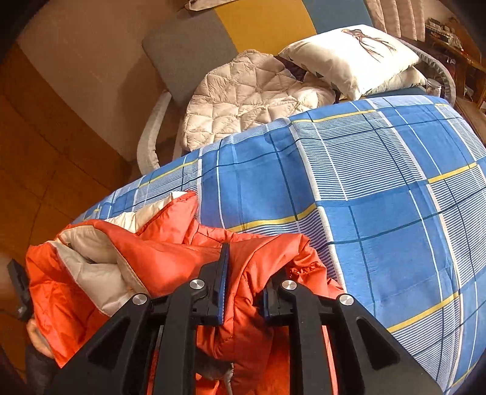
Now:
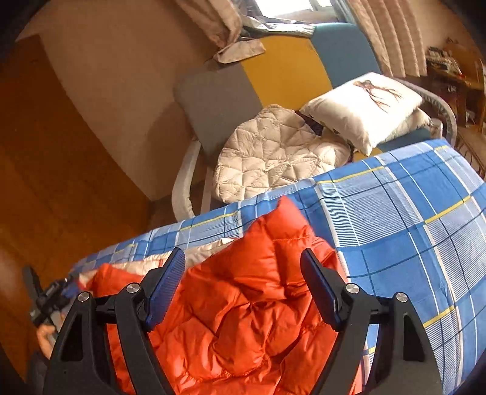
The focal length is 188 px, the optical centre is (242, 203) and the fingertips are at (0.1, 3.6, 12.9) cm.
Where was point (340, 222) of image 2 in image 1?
[321, 169]
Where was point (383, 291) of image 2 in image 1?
[378, 264]
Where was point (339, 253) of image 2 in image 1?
[319, 209]
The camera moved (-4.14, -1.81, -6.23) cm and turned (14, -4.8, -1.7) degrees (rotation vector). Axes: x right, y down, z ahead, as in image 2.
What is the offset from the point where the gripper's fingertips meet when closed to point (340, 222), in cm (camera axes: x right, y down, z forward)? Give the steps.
Same point in image 1: (321, 169)
Lens distortion: too large to triangulate
Estimated depth ~ 28.0 cm
Right of the camera ~ 16.1 cm
Down from the camera ~ 3.3 cm
From the fingertips = (right, down, depth) - fingertips = (16.1, 3.3, 28.0) - (0.1, 3.6, 12.9) = (16.0, -0.3, 15.1) cm
If I closed now, would that point be between the fingertips? no
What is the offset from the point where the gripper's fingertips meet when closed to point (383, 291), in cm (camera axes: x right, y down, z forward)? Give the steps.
Same point in image 1: (378, 264)
Lens distortion: too large to triangulate
Estimated depth ~ 18.2 cm
Right of the camera ~ 19.3 cm
Down from the camera ~ 12.1 cm
From the fingertips = (right, down, depth) - fingertips = (19.3, 12.1, 18.2) - (0.1, 3.6, 12.9) = (19.2, 8.5, 5.3) cm
If I closed now, would that point be between the fingertips? no
